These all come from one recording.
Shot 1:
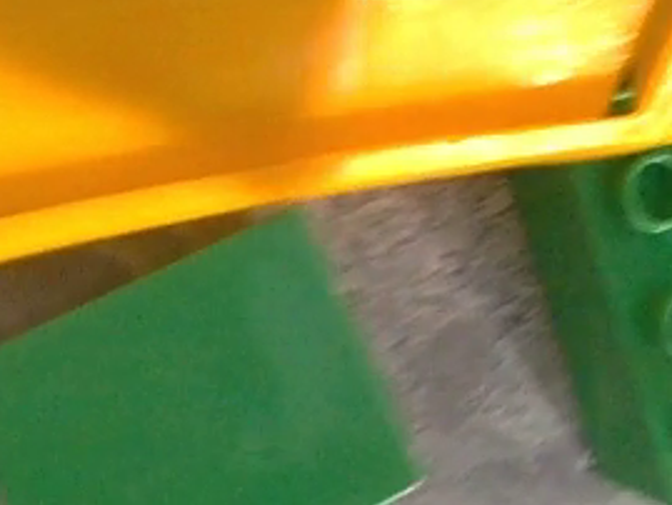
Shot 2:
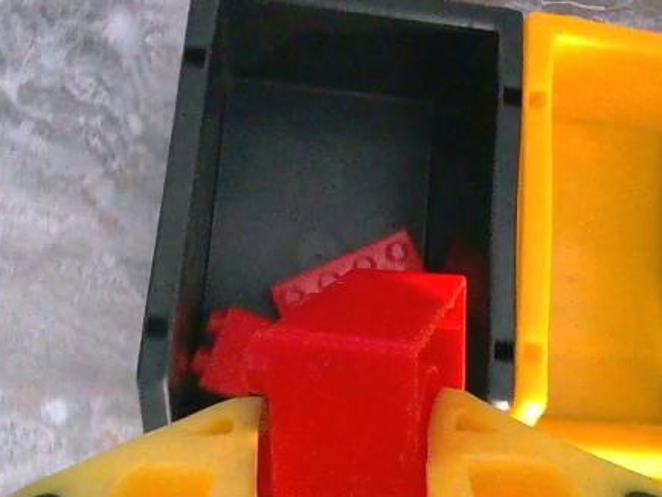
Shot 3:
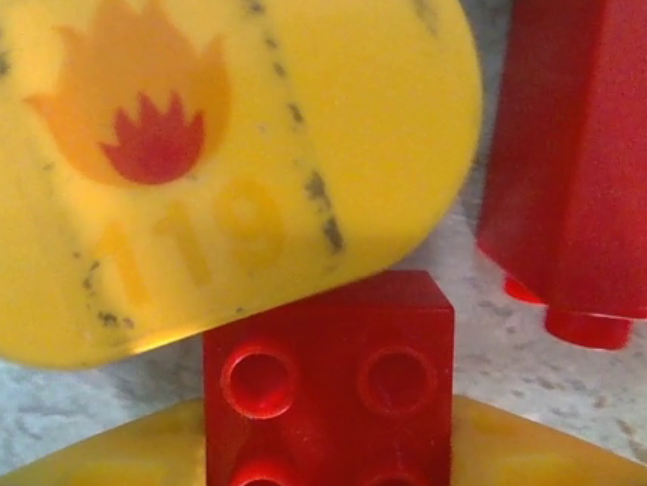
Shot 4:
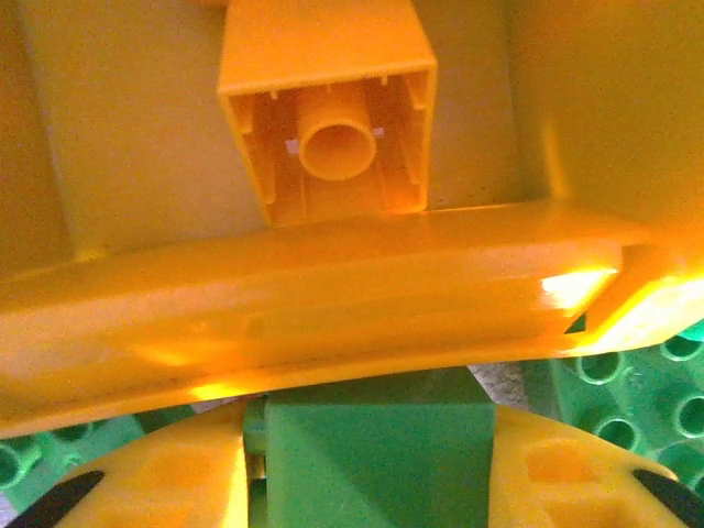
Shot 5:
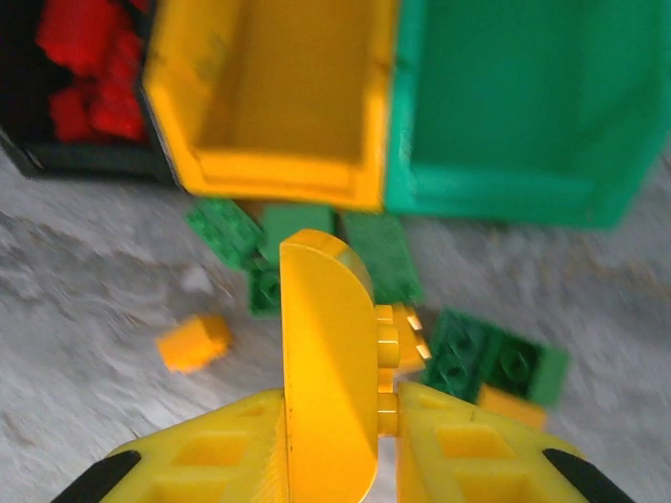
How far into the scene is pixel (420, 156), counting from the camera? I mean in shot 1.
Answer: 96 millimetres
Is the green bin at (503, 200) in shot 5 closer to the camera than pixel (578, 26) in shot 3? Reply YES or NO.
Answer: NO
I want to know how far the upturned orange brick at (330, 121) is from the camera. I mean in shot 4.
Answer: 68 millimetres
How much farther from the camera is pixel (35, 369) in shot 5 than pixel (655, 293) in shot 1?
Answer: 170 millimetres
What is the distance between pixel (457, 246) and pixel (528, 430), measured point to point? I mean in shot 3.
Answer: 28 millimetres
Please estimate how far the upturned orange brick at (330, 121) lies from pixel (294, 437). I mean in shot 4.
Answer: 52 millimetres
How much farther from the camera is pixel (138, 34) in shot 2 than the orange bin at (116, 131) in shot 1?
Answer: 189 millimetres
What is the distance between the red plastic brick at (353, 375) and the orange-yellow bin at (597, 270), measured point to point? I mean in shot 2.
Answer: 244 millimetres
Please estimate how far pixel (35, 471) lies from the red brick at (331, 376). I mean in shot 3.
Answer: 36 millimetres
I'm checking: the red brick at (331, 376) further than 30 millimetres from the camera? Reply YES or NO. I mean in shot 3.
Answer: YES
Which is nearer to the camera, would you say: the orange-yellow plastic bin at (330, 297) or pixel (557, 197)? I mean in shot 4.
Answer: the orange-yellow plastic bin at (330, 297)
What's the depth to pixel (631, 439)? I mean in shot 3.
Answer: 98 millimetres
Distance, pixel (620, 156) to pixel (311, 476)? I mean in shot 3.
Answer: 52 millimetres
